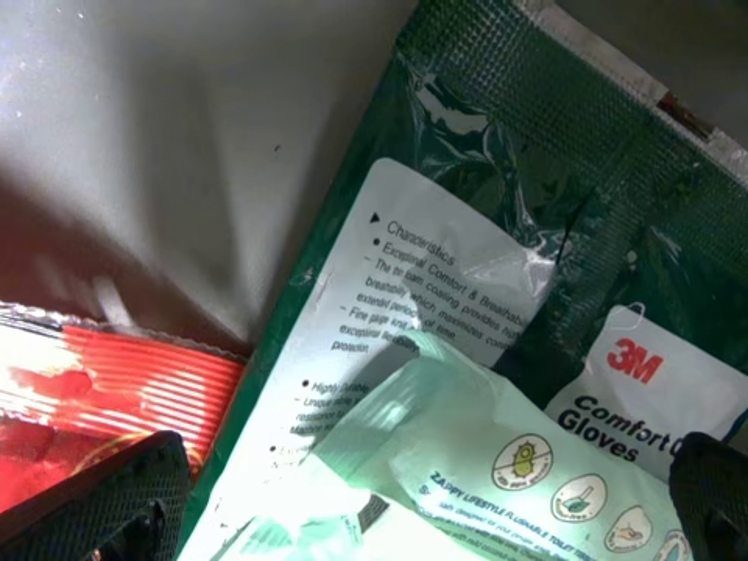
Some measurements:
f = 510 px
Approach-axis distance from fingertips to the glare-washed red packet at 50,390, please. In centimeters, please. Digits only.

1.1

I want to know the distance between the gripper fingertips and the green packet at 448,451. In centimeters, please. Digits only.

0.6

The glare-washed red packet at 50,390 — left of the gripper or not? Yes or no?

yes

